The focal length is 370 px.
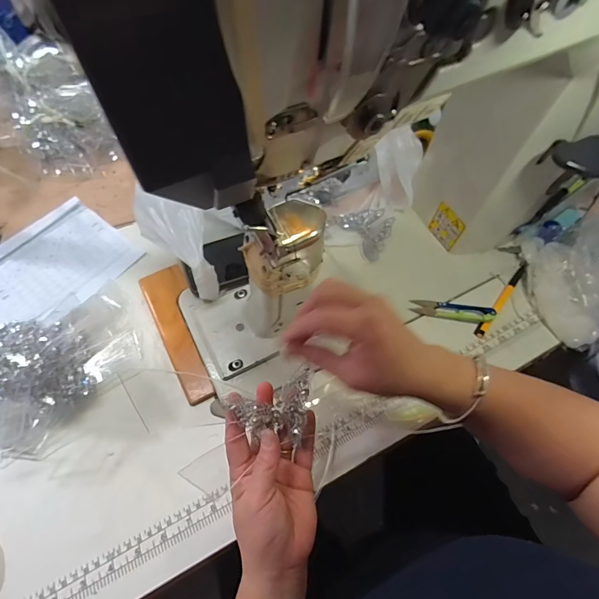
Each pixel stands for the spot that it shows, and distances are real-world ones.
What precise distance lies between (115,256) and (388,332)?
46.6cm

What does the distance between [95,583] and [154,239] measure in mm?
349

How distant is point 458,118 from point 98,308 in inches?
20.23

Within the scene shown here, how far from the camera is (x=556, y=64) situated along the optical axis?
29.6 centimetres

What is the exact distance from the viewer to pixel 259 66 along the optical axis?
6.22 inches

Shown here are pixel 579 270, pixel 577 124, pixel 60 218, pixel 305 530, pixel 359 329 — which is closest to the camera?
pixel 359 329

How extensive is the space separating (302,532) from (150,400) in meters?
0.23

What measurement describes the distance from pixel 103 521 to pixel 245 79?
41.8cm

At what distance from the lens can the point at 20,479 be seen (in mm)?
396

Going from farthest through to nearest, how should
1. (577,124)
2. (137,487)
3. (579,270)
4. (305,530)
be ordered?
(579,270), (137,487), (577,124), (305,530)

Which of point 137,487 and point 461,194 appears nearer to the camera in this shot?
point 137,487

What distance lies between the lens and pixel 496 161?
41.7cm

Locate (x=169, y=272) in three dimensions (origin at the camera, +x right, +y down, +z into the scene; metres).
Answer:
(-0.179, -0.037, 0.514)

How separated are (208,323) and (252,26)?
14.46 inches

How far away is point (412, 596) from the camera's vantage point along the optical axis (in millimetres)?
277

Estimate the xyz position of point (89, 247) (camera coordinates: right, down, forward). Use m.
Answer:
(-0.326, -0.080, 0.578)

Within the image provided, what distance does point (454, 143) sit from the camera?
45.4 centimetres

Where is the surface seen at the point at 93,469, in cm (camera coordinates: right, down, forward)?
(-22.2, 18.3, 40.1)

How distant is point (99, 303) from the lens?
0.51m

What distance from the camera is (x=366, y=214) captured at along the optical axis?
0.55 metres

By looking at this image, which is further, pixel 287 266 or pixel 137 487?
pixel 137 487

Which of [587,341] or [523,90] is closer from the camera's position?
[523,90]

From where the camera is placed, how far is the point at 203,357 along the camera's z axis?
45.8 cm
